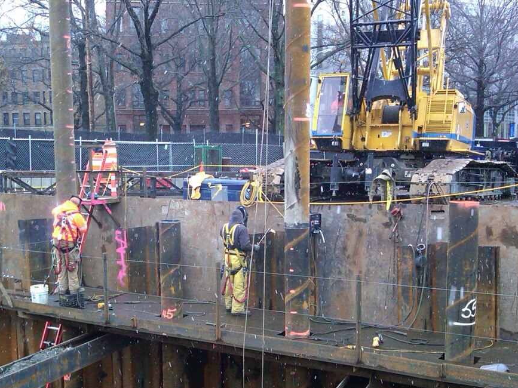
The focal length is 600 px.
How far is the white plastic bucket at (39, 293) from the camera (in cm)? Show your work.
Edge pixels: (39, 283), (39, 303)
True size ≈ 31.1 cm
Apparent size = 303 − 283 = 20 px
Depth = focal length × true size ÷ apparent size = 600 × 31.1 ÷ 20 = 933.0 cm
